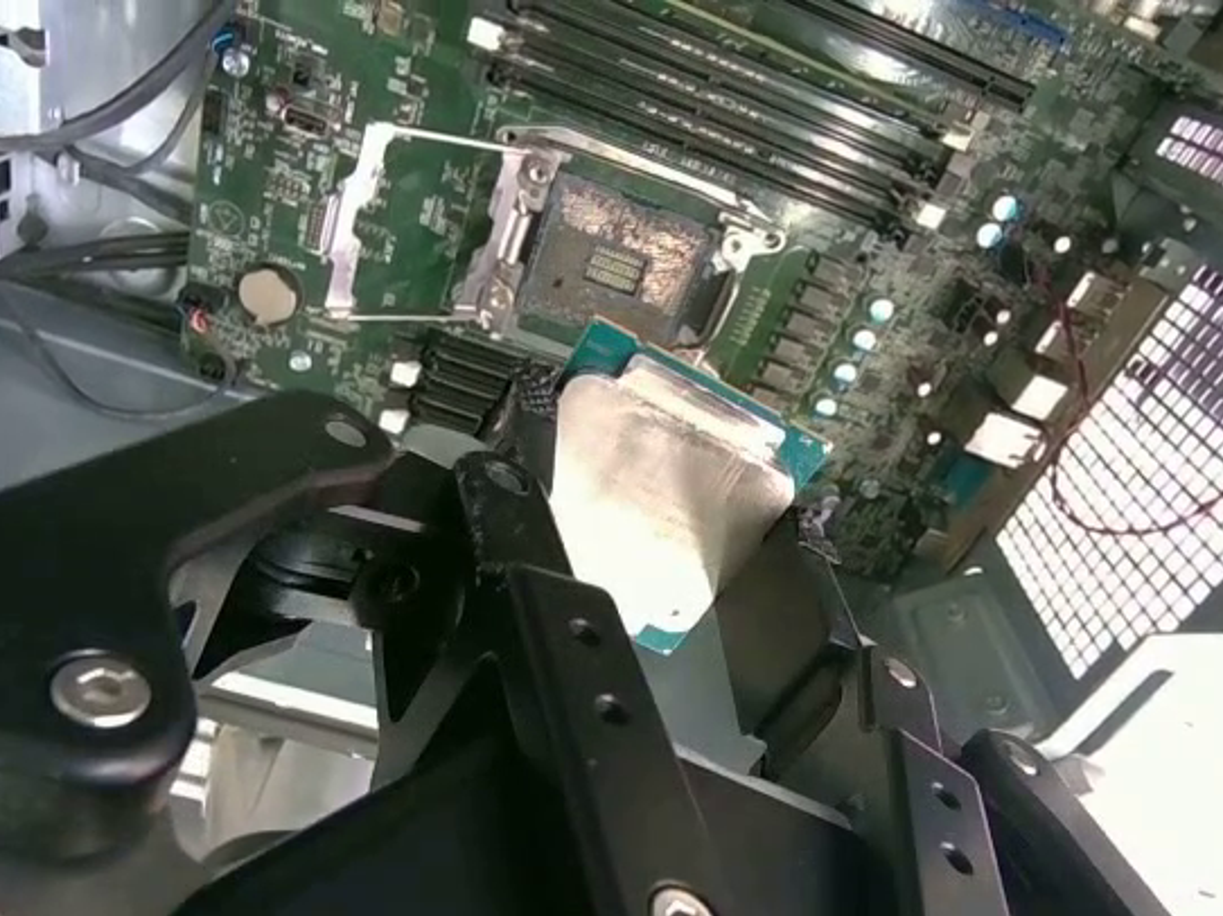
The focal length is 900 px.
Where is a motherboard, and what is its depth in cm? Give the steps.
Position in the image: (833, 201)
Endpoints: (241, 61), (1052, 312)
Apparent size = sqrt((1052 - 241)**2 + (312 - 61)**2) = 849 px
Physical size ~ 28.0 cm
Distance from the camera = focal length * physical size / apparent size = 900 * 28.0 / 849 = 29.7 cm
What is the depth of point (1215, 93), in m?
0.22
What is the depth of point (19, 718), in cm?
5.7
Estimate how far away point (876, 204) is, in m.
0.29
